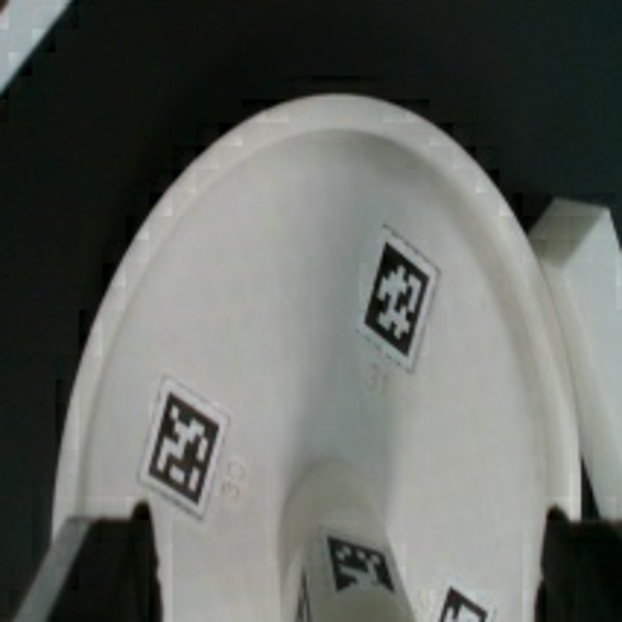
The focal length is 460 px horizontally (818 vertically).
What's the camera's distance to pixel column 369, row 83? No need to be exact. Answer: 0.18 metres.
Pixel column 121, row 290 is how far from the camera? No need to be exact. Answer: 0.16 metres.
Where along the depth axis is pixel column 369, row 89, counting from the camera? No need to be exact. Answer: 0.18 metres.
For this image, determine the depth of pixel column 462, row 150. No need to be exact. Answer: 0.17 metres.
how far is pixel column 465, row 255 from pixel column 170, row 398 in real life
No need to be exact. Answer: 0.12 metres.
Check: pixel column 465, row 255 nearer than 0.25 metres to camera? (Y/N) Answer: Y.
